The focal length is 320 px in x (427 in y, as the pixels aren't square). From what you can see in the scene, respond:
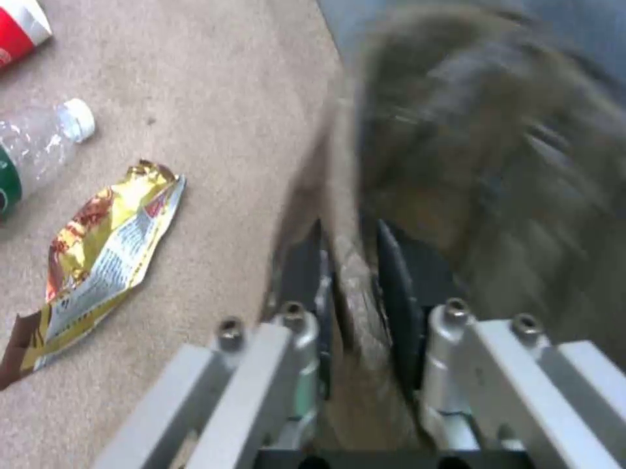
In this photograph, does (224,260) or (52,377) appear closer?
(52,377)

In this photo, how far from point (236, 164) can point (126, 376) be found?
0.217 m

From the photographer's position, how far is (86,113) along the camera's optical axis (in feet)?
1.096

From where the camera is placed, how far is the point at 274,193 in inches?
16.12

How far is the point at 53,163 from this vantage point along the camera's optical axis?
310 millimetres

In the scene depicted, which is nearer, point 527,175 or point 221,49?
point 527,175

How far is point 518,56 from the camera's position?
0.182 m

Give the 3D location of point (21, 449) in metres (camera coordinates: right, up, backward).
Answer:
(-0.208, -0.113, -0.226)

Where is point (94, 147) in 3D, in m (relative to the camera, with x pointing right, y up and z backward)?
(-0.236, 0.074, -0.341)

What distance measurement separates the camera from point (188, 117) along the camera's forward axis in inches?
16.01

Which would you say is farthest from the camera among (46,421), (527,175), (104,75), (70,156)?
(104,75)

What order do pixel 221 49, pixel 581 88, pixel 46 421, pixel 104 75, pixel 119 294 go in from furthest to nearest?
1. pixel 221 49
2. pixel 104 75
3. pixel 119 294
4. pixel 46 421
5. pixel 581 88

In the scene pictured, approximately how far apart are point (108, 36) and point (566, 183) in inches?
19.88

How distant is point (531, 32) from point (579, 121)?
0.053 meters

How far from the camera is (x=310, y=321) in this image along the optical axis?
85 mm

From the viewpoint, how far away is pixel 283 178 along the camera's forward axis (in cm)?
42.7

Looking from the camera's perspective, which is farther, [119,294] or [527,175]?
[119,294]

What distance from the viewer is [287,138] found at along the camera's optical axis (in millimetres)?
460

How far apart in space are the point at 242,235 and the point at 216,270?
46 mm

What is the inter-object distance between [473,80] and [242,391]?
187mm

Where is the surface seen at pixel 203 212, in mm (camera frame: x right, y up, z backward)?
(-123, 22, -358)

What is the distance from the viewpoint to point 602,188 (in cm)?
19.8

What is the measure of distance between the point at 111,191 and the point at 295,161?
229 millimetres
